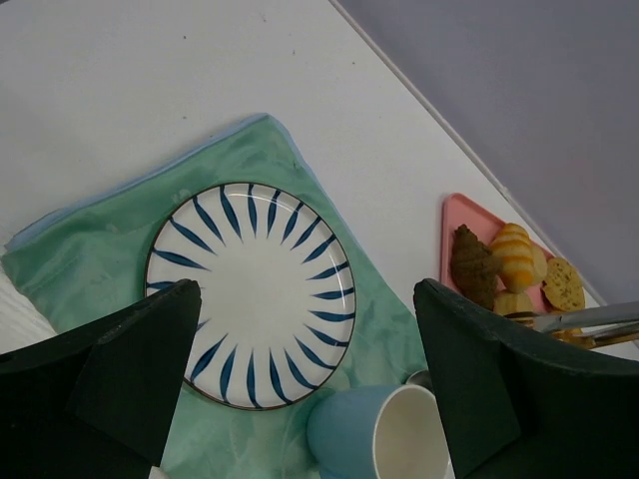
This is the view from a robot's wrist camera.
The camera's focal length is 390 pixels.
- Of the point at <360, 31> and the point at <167, 259>, which is a longer way from the camera? Reply in plain English.
- That's the point at <360, 31>.
- Of the point at <319, 185> and the point at <448, 125>, which is a longer way from the camera? Reply in plain English.
- That's the point at <448, 125>.
- Of the point at <90, 58> and the point at <265, 26>, which is a longer way from the camera? Reply in plain English.
- That's the point at <265, 26>.
- Where along the depth axis is the point at <556, 98>, counting from the camera? (in inches) Reply in plain English.
- Around 21.9 inches.
- How far from the point at <319, 185> is the point at <556, 98>? (in inches) Reply in plain English.
- Around 15.4 inches.
